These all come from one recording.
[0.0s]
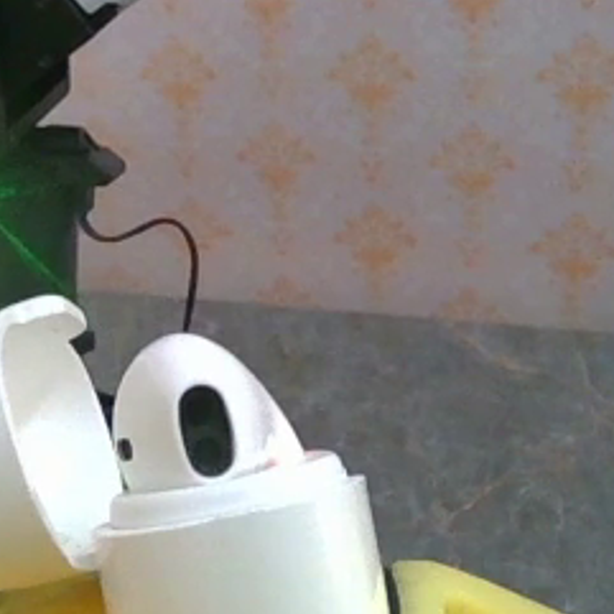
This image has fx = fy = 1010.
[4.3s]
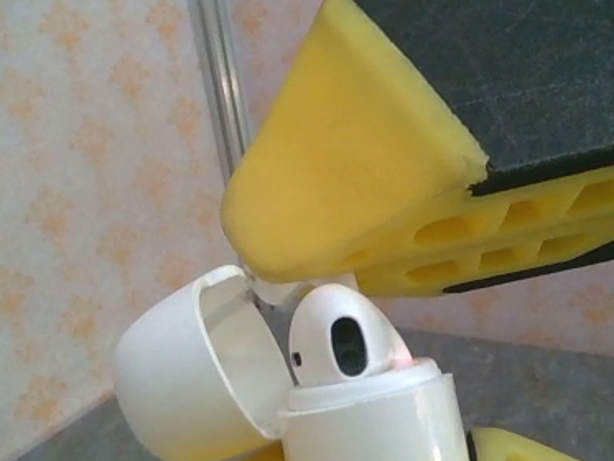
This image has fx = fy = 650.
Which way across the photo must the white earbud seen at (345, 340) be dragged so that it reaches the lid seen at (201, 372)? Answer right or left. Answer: Left
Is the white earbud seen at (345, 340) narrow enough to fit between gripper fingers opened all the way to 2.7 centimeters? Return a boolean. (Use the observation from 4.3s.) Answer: True
